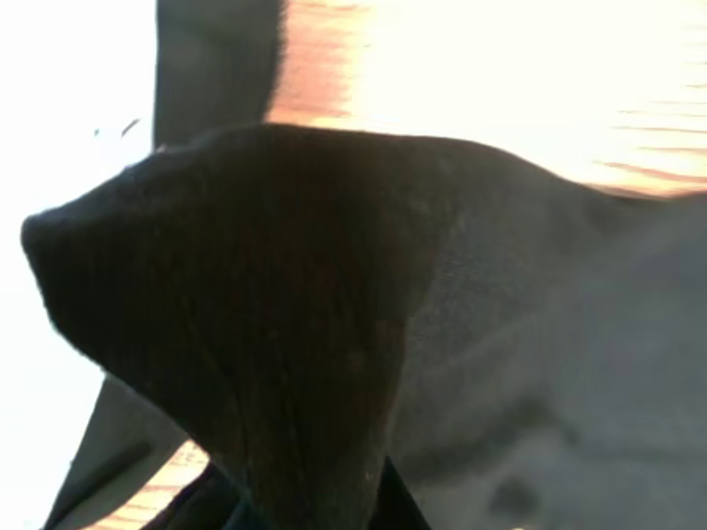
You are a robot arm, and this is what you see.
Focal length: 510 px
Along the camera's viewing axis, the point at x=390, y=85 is 20 cm out.
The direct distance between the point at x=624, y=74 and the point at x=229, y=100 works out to 15 cm.
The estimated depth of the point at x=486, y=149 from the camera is 20 cm.
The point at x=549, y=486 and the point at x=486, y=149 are 16 cm apart.
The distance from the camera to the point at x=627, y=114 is 20 cm.
